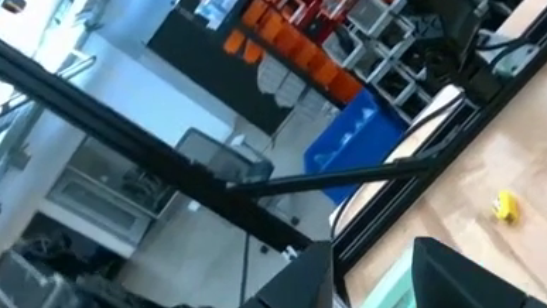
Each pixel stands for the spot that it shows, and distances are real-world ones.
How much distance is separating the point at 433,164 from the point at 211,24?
7.573ft

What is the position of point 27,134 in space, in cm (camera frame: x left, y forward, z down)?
(271.5, 546.0, -20.2)

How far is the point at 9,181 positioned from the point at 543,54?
590.1 centimetres

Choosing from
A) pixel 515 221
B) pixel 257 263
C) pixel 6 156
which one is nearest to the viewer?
pixel 515 221

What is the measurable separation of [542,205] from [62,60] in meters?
5.55

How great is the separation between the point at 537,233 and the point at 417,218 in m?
0.21

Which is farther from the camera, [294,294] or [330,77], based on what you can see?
[330,77]

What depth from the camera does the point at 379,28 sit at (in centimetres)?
224.8

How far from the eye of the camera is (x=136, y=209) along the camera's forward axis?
225.44 inches

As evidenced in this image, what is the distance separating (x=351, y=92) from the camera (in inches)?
107.45

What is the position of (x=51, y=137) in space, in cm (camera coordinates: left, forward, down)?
(246.3, 546.6, -17.2)

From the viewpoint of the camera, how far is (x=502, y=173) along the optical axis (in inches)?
21.41

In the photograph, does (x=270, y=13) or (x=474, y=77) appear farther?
(x=270, y=13)

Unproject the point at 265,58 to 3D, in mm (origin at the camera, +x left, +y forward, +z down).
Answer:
(41, 2838, -575)

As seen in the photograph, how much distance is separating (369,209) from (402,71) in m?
1.75

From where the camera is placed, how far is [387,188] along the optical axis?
2.353ft

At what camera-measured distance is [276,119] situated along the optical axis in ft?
16.37

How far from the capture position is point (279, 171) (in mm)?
3877

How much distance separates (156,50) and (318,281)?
5.20 m

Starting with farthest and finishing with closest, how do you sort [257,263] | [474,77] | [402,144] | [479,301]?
[257,263] → [402,144] → [474,77] → [479,301]

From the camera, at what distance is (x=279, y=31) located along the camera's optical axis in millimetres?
2625

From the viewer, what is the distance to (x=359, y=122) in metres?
2.61

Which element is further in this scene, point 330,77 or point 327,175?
point 330,77
